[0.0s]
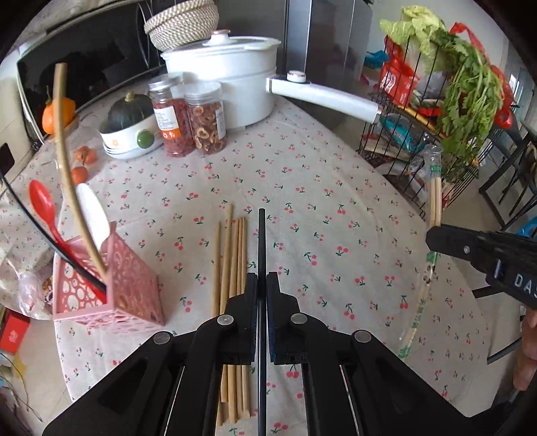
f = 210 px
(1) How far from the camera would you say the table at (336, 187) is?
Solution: 30.2 centimetres
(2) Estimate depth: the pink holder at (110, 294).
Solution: 10.7 centimetres
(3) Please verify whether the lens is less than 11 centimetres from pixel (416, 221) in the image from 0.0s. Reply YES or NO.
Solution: NO
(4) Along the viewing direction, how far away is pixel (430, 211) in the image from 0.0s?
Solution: 12.1 centimetres
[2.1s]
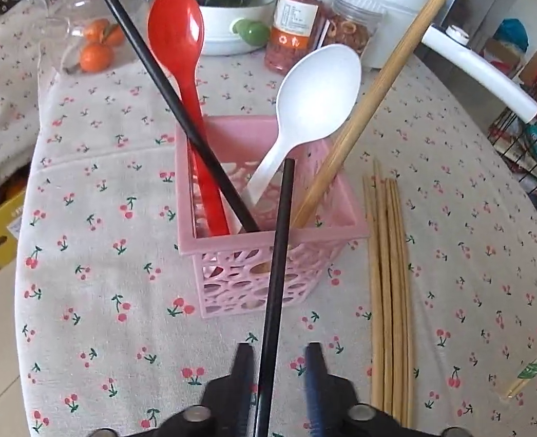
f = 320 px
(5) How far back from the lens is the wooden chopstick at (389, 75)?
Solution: 11.8 centimetres
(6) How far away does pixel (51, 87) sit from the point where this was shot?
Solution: 30.3 centimetres
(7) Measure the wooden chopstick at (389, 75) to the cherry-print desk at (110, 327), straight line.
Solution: 20.9 centimetres
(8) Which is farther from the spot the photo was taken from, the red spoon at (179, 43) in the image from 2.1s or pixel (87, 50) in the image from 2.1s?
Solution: Pixel (87, 50) in the image from 2.1s
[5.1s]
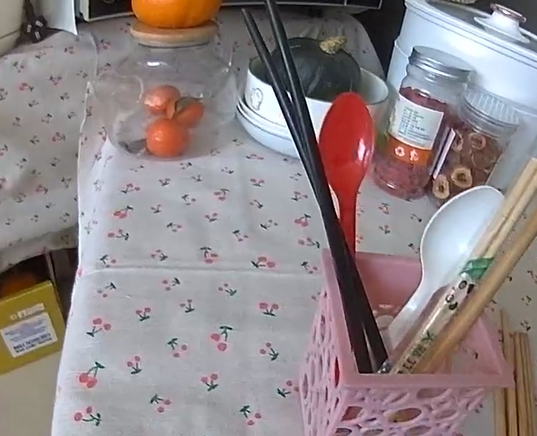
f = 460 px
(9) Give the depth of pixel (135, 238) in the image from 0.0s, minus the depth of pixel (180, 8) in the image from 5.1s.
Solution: -13.0 centimetres
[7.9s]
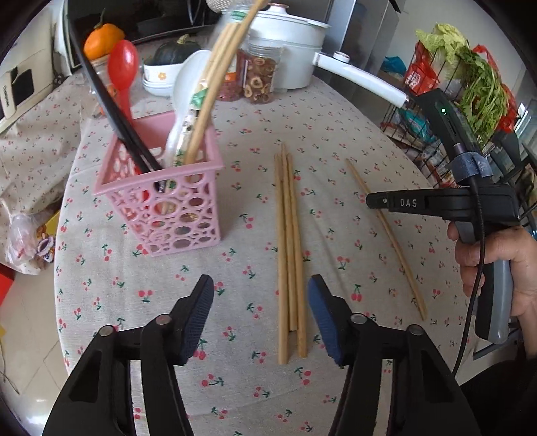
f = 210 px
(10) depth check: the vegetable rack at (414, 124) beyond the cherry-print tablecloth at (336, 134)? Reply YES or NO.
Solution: YES
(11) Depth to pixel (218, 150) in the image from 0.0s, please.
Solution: 34.4 centimetres
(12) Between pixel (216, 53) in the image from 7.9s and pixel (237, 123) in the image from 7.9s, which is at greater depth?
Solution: Pixel (237, 123) in the image from 7.9s
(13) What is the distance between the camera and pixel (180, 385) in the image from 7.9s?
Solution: 11.8 centimetres
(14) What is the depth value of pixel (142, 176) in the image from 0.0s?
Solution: 30.8 centimetres
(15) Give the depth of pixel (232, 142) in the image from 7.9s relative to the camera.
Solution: 26.6 centimetres
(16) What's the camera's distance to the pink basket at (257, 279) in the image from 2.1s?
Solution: 15.6 centimetres
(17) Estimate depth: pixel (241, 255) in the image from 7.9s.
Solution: 18.6 centimetres
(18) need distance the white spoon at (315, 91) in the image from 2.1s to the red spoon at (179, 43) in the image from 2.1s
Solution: 6.9 centimetres
